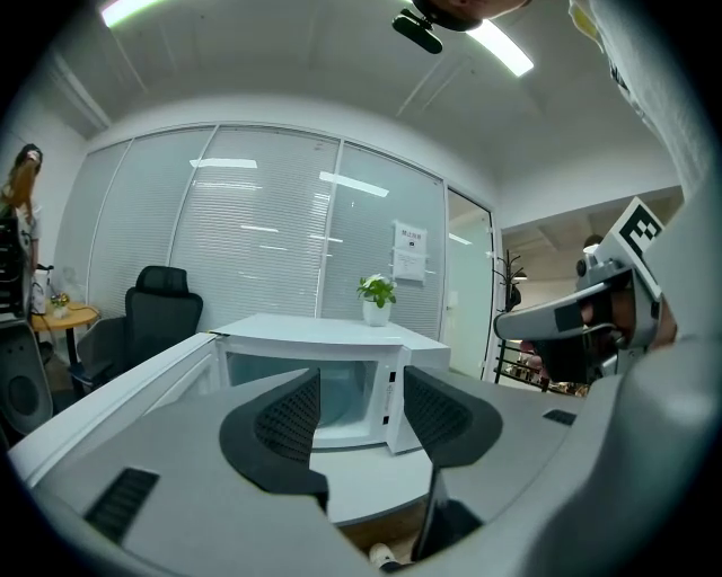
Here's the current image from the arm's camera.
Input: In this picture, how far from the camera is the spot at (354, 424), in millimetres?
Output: about 367 mm
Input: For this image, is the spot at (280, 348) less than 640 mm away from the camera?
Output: yes
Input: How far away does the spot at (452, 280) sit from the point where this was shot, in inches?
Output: about 74.2 in
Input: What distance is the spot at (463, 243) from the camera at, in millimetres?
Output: about 1992 mm
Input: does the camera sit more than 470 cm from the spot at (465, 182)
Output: no
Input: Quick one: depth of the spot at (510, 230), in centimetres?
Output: about 214.3 cm
